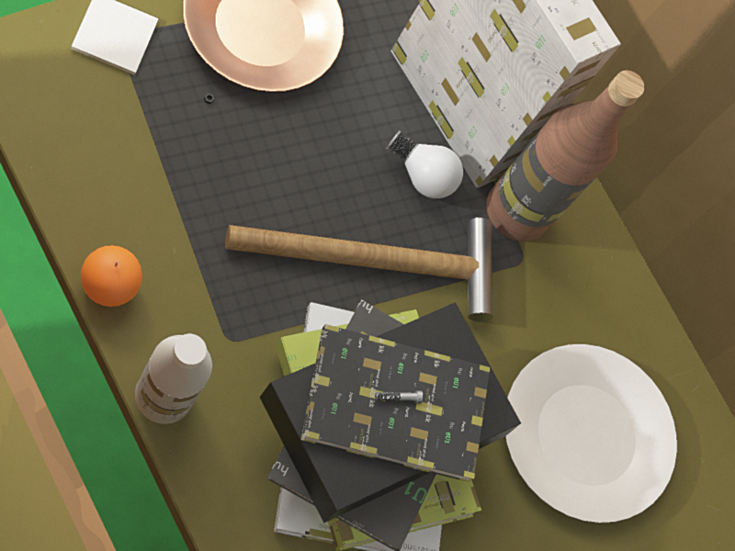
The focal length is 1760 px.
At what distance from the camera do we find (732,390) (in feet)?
7.84

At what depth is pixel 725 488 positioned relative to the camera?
6.241 feet

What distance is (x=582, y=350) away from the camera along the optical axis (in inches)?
74.73

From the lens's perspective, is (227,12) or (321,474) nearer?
(321,474)

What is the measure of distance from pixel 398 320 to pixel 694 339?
735 mm

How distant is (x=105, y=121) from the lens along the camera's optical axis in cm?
185.7

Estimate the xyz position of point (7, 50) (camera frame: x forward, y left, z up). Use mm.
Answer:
(1856, 379, 237)

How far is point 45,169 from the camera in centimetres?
181.8

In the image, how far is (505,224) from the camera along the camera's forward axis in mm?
1922

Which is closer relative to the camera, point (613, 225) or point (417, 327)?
point (417, 327)

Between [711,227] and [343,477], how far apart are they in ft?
2.69

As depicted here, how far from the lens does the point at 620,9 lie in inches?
90.57

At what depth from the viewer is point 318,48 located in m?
1.95

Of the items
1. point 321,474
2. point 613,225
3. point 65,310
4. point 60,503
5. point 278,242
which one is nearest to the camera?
point 60,503

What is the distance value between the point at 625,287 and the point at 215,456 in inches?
20.15

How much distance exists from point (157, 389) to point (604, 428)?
1.640ft

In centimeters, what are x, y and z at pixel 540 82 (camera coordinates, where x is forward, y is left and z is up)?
(176.0, -17.3, 19.3)
